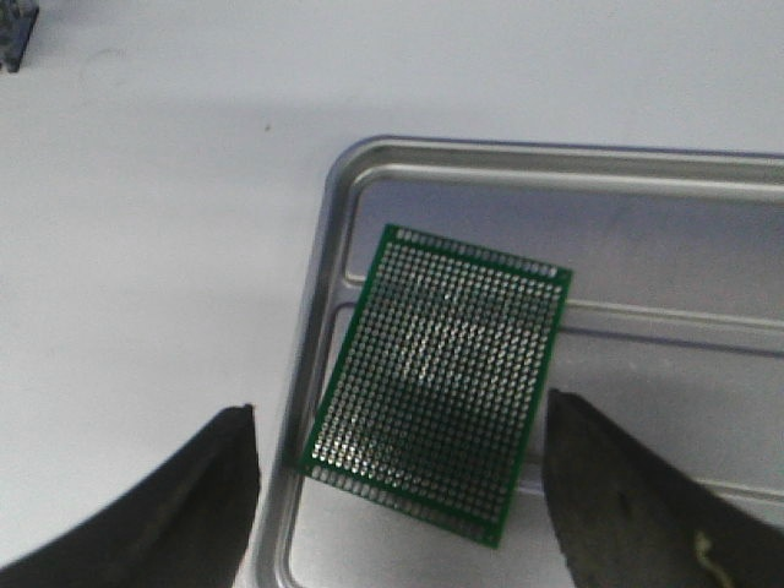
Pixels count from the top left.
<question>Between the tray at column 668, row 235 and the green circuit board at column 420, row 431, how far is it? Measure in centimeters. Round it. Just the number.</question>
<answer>9</answer>
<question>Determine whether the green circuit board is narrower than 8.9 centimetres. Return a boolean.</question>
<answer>true</answer>
